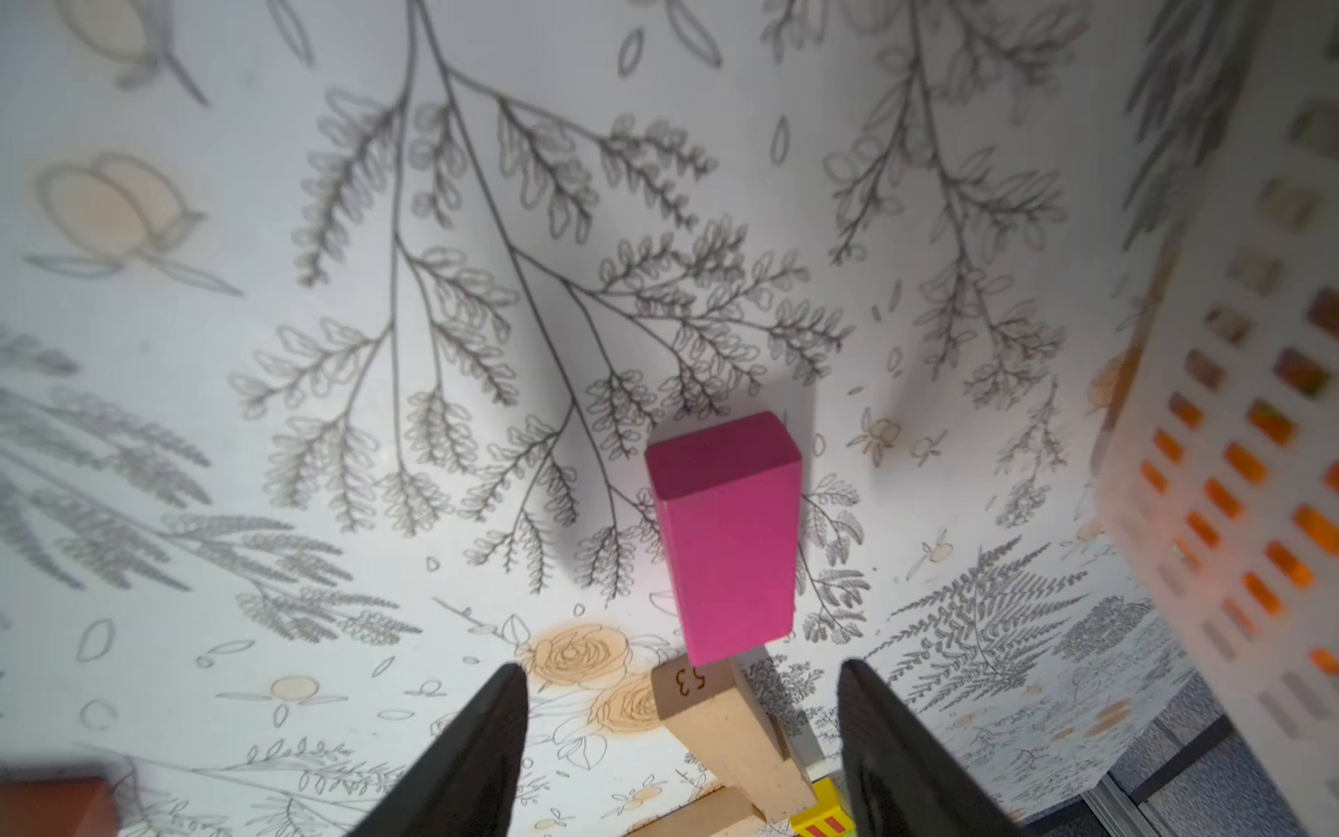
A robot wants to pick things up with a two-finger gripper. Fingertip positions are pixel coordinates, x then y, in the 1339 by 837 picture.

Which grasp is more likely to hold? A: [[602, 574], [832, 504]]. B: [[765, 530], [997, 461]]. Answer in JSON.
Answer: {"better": "A", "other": "finger_hits_object"}

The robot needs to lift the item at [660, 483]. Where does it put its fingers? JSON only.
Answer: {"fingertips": [[616, 570], [820, 509]]}

